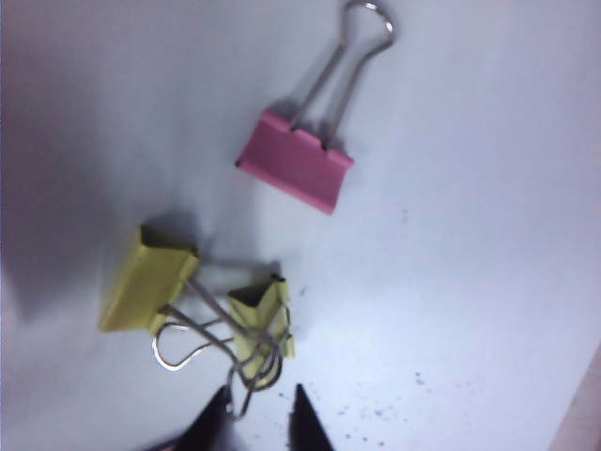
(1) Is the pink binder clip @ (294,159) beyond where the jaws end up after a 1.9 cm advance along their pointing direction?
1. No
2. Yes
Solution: 2
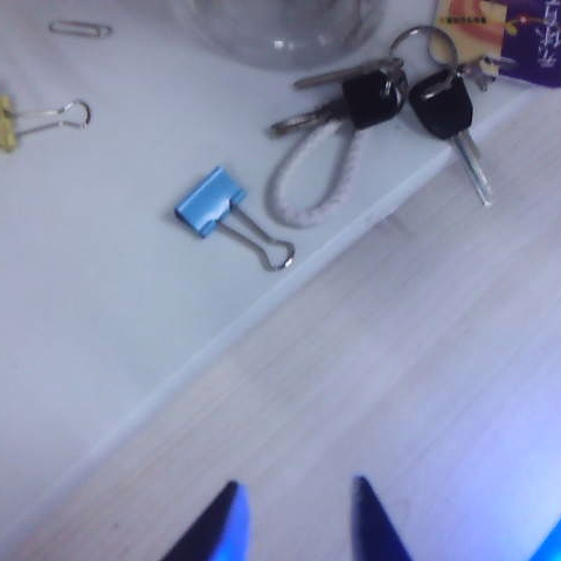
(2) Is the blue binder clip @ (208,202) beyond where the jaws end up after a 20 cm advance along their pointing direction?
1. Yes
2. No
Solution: 2
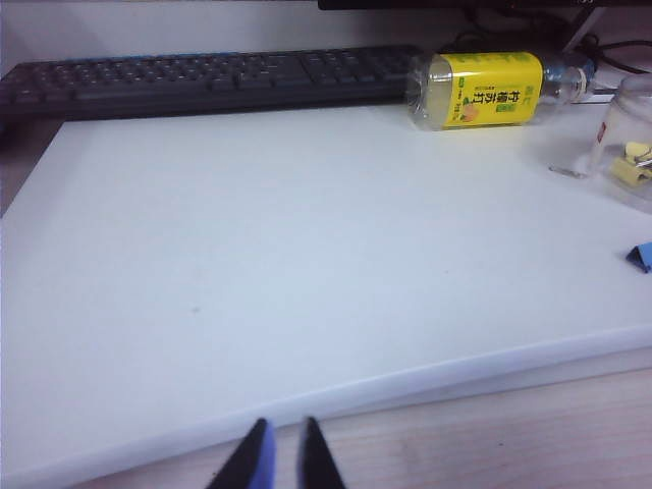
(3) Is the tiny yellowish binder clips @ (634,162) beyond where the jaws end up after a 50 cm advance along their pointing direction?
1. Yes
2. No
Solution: 2
